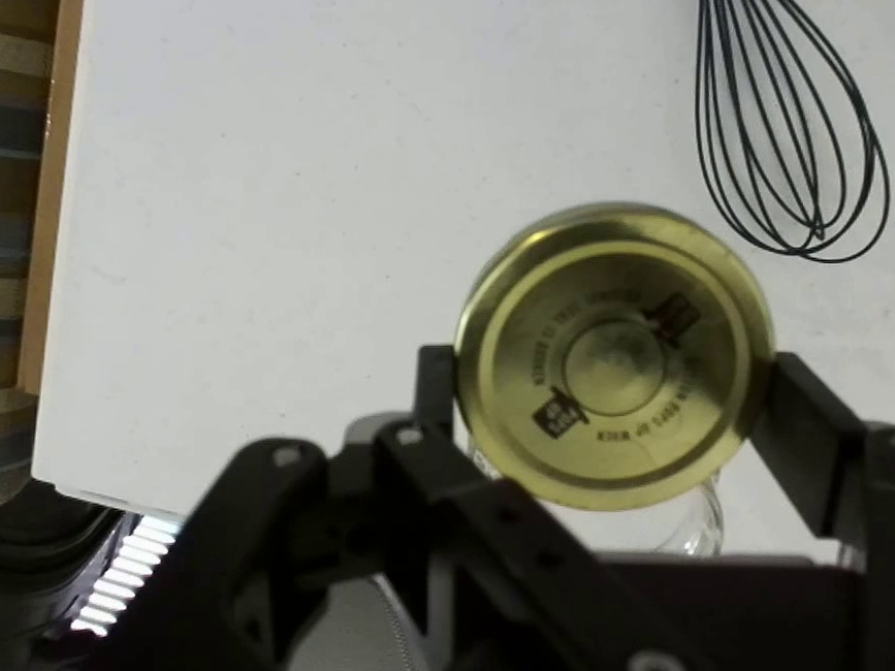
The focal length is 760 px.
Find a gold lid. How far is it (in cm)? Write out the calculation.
Pixel: (614, 331)
Edges: (456, 356), (771, 356)
Span in pixels = 771 - 456 = 315 px
True span: about 6.5 cm
Depth = focal length * true span / span in pixels = 760 * 6.5 / 315 = 15.7 cm
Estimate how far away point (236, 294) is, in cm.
37.0
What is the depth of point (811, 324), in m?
0.375
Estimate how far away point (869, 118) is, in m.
0.338
